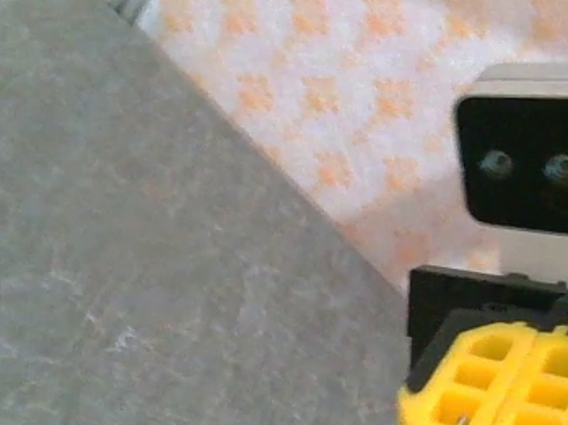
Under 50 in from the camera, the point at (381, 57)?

yes

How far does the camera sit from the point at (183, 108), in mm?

~793 mm

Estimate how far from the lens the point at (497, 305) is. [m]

~0.18 m

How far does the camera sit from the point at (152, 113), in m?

~0.75 m

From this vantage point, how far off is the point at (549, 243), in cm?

~19 cm

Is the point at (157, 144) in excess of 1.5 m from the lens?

no

